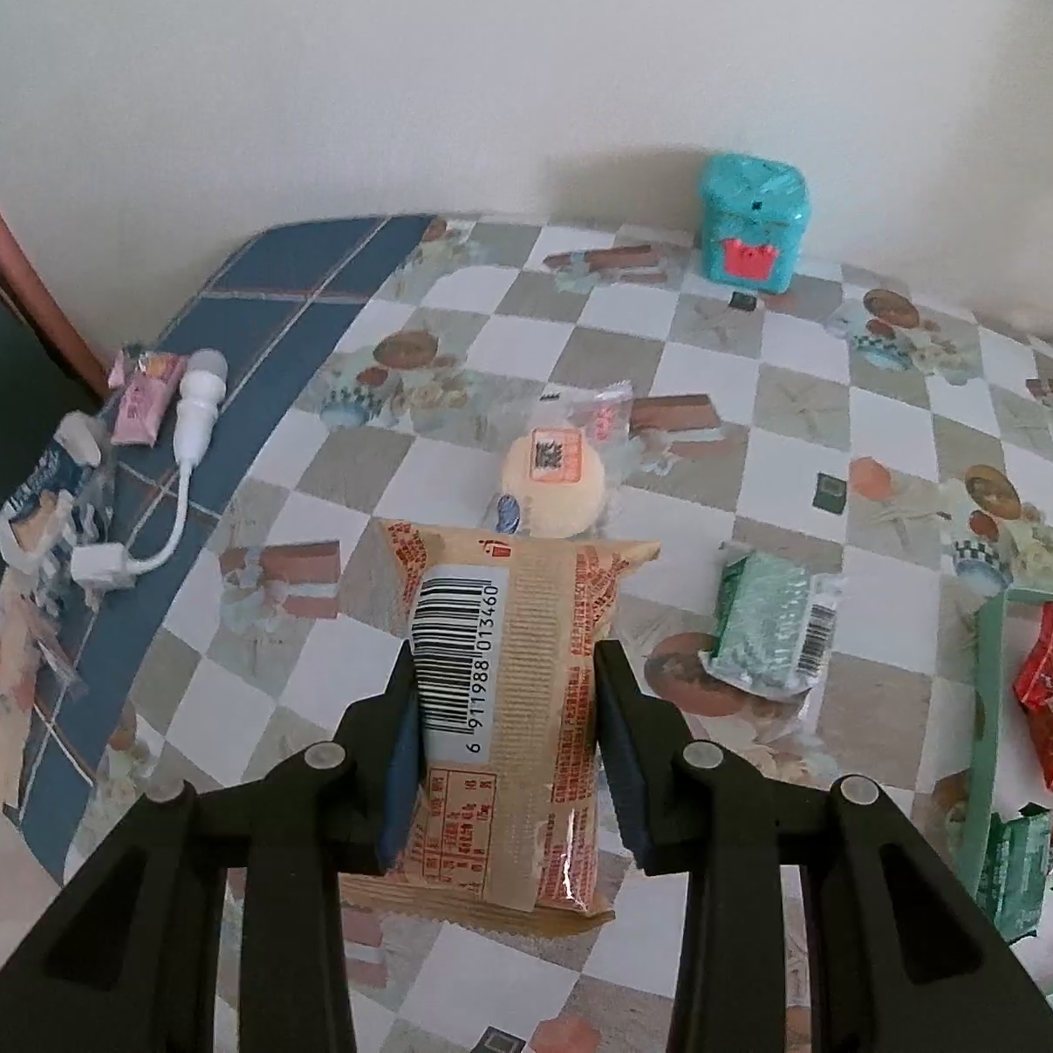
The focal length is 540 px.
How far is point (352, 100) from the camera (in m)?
0.395
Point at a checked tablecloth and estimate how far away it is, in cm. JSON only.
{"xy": [753, 407], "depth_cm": 30.7}
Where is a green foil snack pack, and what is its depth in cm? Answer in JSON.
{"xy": [766, 630], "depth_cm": 21.6}
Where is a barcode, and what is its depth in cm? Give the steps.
Location: (458, 658)
Endpoints: (448, 732), (457, 577)
Span in pixels = √((457 - 448)² + (732 - 577)²) = 155 px
Physical span ≈ 3.1 cm
Distance = focal length × physical span / span in pixels = 540 × 3.1 / 155 = 10.8 cm
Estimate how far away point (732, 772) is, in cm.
7.0
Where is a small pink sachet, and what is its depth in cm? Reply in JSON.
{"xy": [141, 398], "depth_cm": 38.5}
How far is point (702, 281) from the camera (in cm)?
37.4
